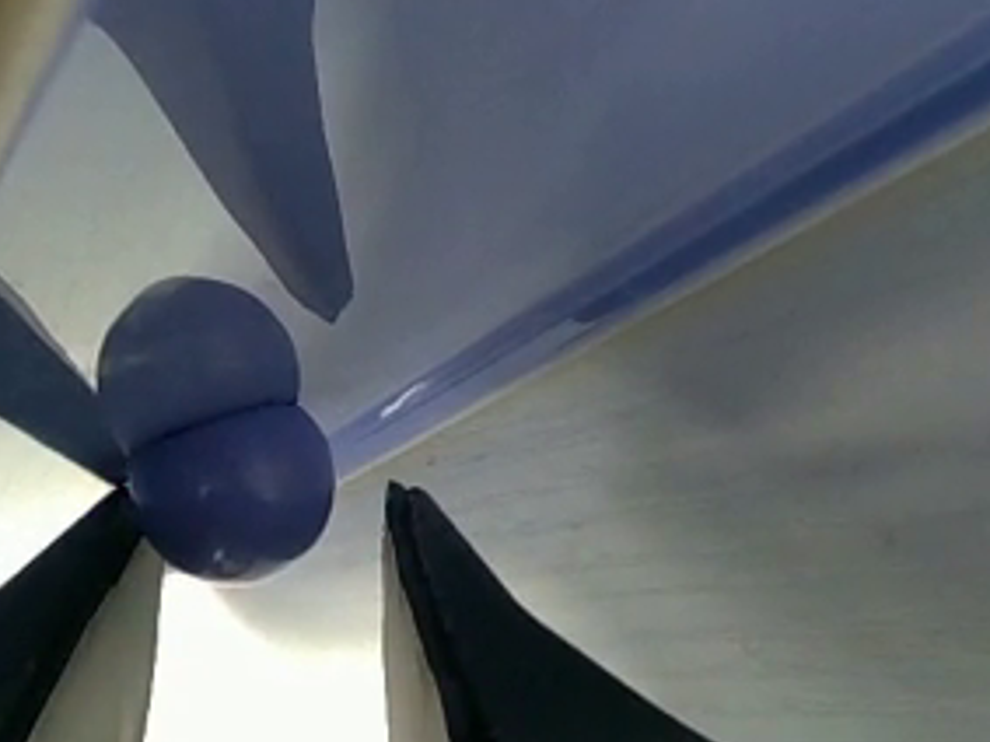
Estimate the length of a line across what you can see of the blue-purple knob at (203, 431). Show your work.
Real size: about 1.9 cm
Edges: (129, 457), (294, 400)
Size in the image = sqrt((294 - 129)^2 + (457 - 400)^2) = 175 px
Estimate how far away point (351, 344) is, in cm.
14.2
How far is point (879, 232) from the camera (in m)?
0.105
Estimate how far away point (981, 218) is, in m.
0.098
